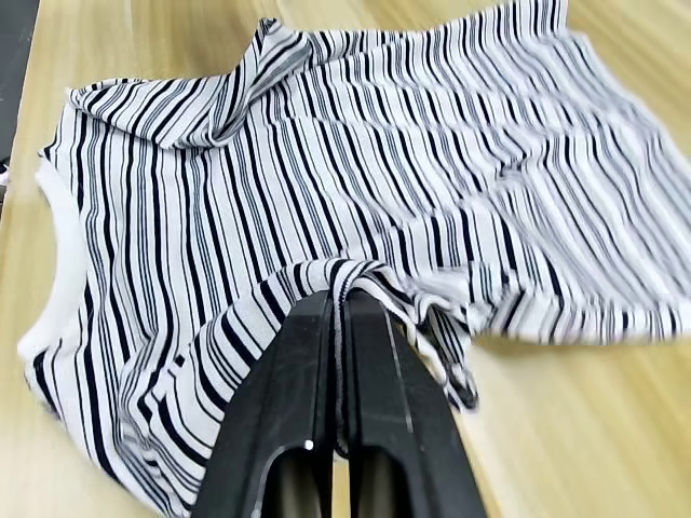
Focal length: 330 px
| closer: the surface at 606,282 or the surface at 170,43 | The surface at 606,282. |
| the surface at 179,263 camera depth | 0.197 m. |
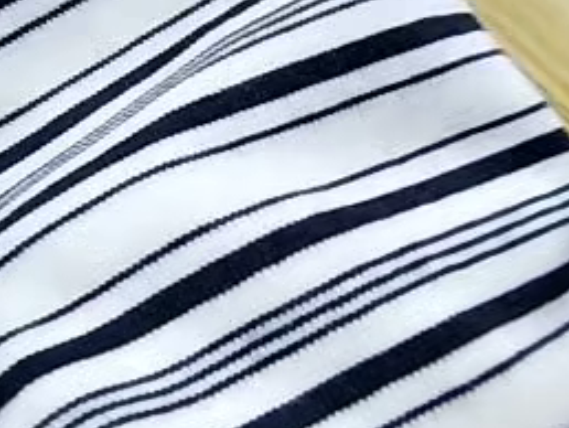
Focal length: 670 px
| closer: the surface at 250,212 or the surface at 3,60 | The surface at 250,212. |
| the surface at 201,327 camera depth | 0.082 m. |
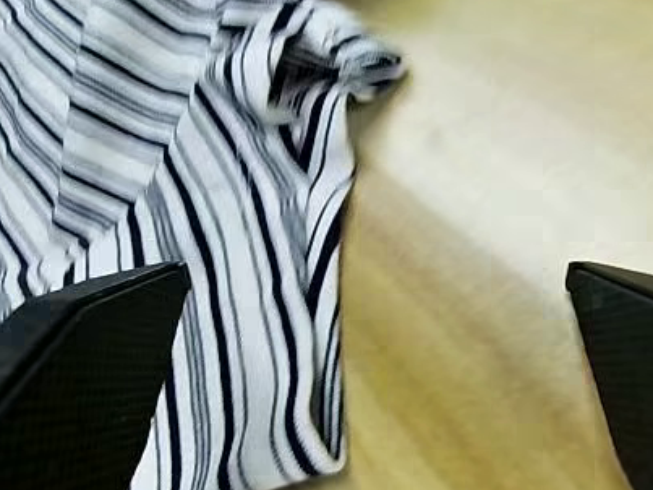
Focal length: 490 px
| the surface at 332,197 camera depth | 0.134 m. |
